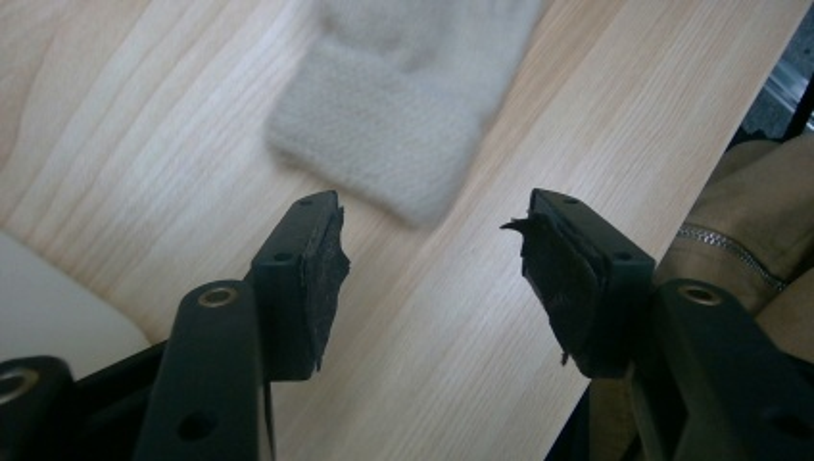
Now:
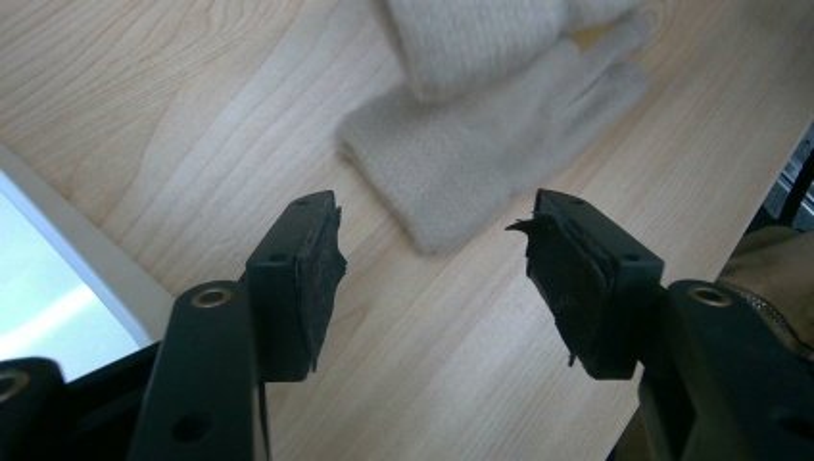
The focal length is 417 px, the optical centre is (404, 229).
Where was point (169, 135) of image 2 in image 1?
[50, 93]
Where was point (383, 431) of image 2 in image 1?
[328, 399]
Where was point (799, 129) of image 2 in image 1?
[791, 22]
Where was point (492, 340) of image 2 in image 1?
[445, 292]
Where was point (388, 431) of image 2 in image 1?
[335, 399]
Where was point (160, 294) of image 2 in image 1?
[55, 277]
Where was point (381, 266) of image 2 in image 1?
hidden
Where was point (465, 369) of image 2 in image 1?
[416, 326]
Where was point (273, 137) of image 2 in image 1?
[175, 85]
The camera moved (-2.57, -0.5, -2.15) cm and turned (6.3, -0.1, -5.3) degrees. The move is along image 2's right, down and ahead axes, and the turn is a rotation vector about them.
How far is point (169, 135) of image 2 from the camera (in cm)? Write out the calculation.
In image 1: (50, 93)
Lens distortion: small
With the camera's turn undone = (50, 93) rotated by (-6.3, 0.1, 5.3) degrees = (74, 112)
Disparity in x = 74 - 169 = -95 px
Pixels from centre = 74 - 404 = -330 px
Depth = (focal length * move right - pixels from centre * move ahead) / disparity = (417 * (-2.57) - (-330) * (-2.15)) / (-95) = (-1071.69 - 709.5) / (-95) = -1781.19 / (-95) = 18.7 cm
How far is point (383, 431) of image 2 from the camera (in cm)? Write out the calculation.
In image 1: (328, 399)
Lens distortion: small
With the camera's turn undone = (328, 399) rotated by (-6.3, 0.1, 5.3) degrees = (306, 447)
Disparity in x = 306 - 383 = -77 px
Pixels from centre = 306 - 404 = -98 px
Depth = (focal length * move right - pixels from centre * move ahead) / disparity = (417 * (-2.57) - (-98) * (-2.15)) / (-77) = (-1071.69 - 210.7) / (-77) = -1282.39 / (-77) = 16.7 cm
